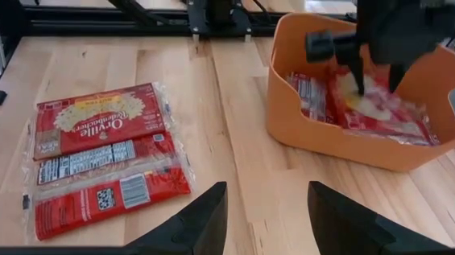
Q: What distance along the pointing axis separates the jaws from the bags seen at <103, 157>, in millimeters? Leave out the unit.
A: 203
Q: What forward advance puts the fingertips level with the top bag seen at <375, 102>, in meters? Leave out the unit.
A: 0.26
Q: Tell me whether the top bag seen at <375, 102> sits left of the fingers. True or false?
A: false
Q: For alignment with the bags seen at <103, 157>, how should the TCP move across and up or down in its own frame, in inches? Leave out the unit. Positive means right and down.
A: [-7, 3]
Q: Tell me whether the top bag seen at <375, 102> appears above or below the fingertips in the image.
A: above
